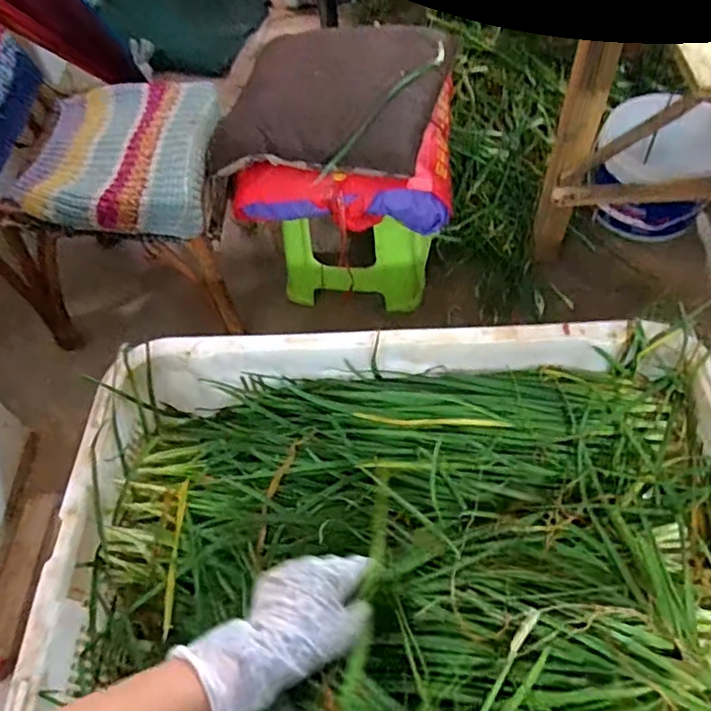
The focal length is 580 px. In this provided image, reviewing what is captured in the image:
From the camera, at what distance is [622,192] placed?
106.7cm

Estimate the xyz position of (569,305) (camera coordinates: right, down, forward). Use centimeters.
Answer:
(41.5, -9.7, 113.2)

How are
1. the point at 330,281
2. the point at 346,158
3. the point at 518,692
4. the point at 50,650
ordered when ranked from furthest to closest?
the point at 330,281 → the point at 346,158 → the point at 50,650 → the point at 518,692

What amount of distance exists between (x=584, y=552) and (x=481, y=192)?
896 mm

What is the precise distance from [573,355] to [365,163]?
1.396 feet

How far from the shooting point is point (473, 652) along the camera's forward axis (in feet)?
1.615

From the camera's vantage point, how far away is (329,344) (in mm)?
682

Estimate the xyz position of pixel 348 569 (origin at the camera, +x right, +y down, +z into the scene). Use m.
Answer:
(-0.006, 0.178, 0.485)

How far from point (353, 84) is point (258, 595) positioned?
832mm

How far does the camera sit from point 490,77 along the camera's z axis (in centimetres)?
132.0

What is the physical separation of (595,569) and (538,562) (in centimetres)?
4.9

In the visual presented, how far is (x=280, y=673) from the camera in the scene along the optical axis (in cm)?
41.2

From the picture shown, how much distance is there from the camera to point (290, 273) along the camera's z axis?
3.801 feet

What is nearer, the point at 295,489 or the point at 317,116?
the point at 295,489

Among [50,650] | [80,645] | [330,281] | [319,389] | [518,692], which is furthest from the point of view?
[330,281]

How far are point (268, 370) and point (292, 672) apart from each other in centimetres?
36.2

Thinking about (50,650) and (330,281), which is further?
(330,281)

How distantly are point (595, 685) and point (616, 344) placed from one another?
357 mm

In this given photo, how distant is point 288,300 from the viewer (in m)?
1.231

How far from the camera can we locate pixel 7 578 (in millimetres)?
923

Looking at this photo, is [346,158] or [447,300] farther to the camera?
[447,300]

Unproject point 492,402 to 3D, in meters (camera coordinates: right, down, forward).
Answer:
(0.153, 0.053, 0.654)

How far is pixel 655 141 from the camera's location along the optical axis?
4.139ft
